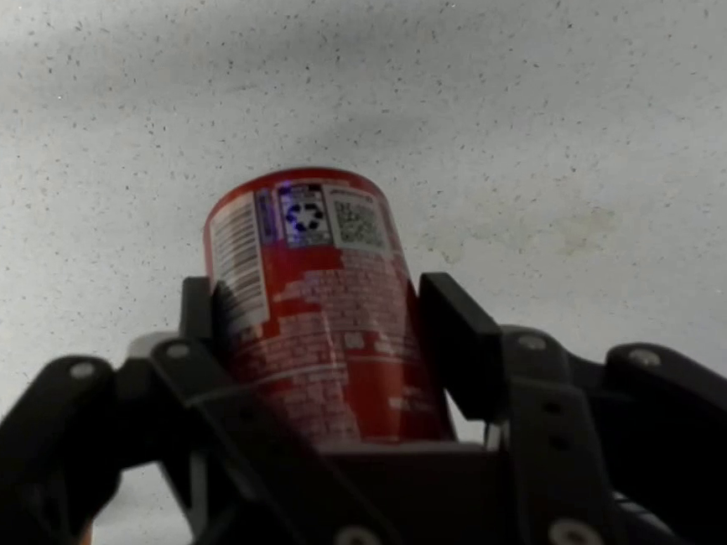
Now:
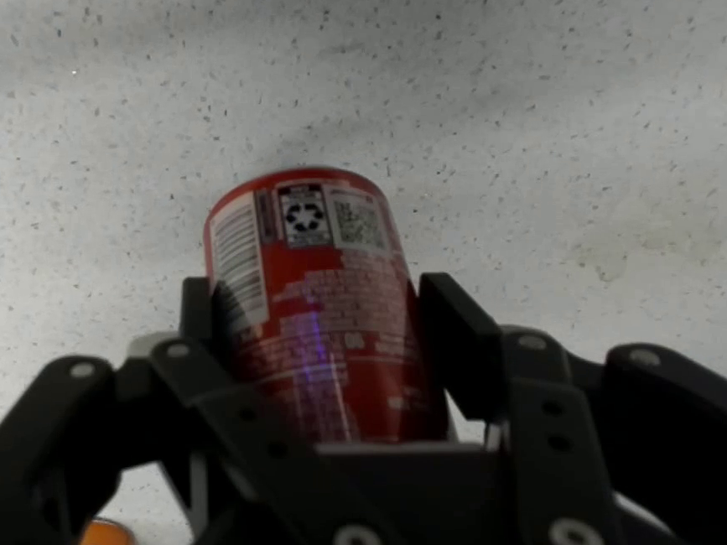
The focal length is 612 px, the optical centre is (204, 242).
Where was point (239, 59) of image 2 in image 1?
[172, 92]
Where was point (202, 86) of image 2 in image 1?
[147, 110]
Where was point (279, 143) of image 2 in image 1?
[202, 151]
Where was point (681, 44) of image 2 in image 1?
[477, 91]
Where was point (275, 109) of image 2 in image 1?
[198, 127]
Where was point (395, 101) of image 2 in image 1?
[282, 124]
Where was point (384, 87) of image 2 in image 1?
[273, 114]
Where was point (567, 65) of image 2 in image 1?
[399, 103]
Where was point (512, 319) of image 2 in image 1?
hidden
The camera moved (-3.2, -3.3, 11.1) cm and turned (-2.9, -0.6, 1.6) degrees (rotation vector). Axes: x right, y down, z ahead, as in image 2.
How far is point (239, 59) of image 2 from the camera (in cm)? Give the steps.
Same point in image 1: (172, 92)
Lens distortion: small
Without the rotation = (172, 92) rotated by (2.9, 0.6, -1.6) degrees = (173, 60)
Disparity in x = 173 - 239 = -66 px
Pixels from centre = 173 - 204 = -31 px
Depth = (focal length * move right - pixels from centre * move ahead) / disparity = (612 * (-3.2) - (-31) * 11.1) / (-66) = (-1958.4 - (-344.1)) / (-66) = -1614.3 / (-66) = 24.5 cm
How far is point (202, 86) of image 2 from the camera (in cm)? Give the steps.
Same point in image 1: (147, 110)
Lens distortion: small
Without the rotation = (147, 110) rotated by (2.9, 0.6, -1.6) degrees = (149, 79)
Disparity in x = 149 - 202 = -53 px
Pixels from centre = 149 - 204 = -55 px
Depth = (focal length * move right - pixels from centre * move ahead) / disparity = (612 * (-3.2) - (-55) * 11.1) / (-53) = (-1958.4 - (-610.5)) / (-53) = -1347.9 / (-53) = 25.4 cm
